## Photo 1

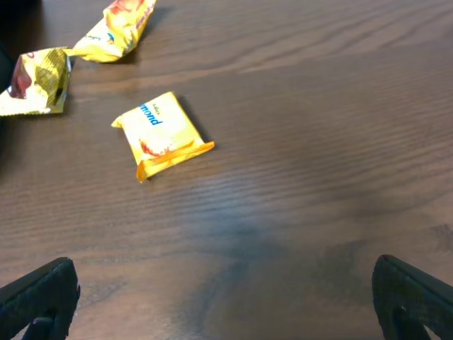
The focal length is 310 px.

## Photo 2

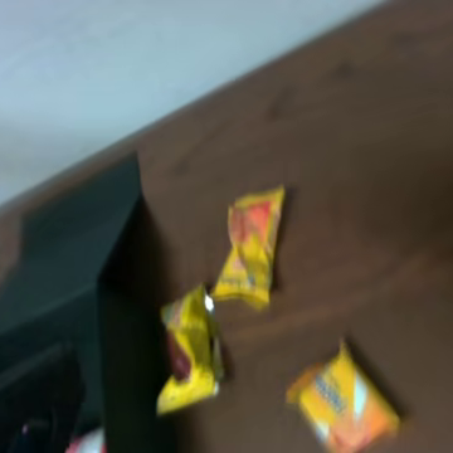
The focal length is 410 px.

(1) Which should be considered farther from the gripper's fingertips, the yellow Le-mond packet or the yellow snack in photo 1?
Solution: yellow snack
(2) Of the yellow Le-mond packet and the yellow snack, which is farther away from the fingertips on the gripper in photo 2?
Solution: yellow Le-mond packet
